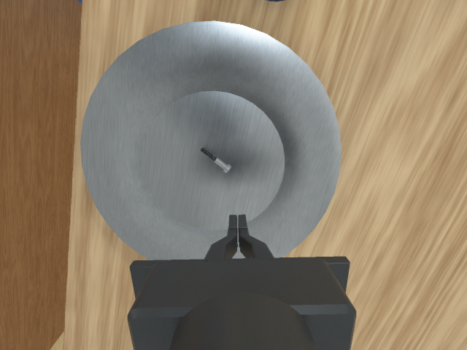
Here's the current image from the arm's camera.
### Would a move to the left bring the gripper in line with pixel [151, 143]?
yep

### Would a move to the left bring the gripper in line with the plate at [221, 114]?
yep

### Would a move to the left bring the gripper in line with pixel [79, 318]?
yep

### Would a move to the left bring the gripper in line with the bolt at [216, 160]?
yep

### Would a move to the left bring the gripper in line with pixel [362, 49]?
nope

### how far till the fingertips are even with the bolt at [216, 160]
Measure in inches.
2.4

